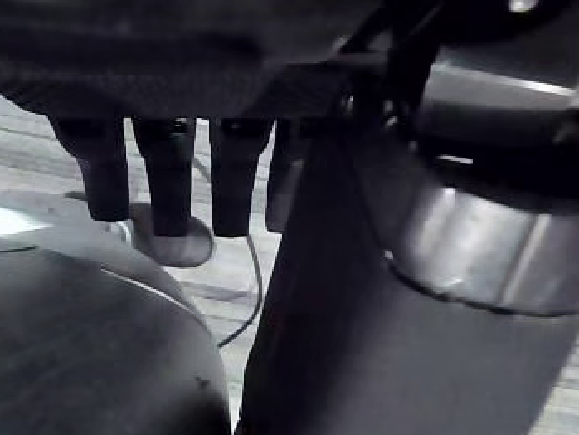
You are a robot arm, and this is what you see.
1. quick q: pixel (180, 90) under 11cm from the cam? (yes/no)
yes
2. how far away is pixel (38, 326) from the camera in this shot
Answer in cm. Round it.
8
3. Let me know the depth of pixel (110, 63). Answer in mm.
63
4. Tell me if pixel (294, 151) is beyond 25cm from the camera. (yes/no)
no
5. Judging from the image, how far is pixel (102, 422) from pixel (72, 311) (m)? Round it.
0.03
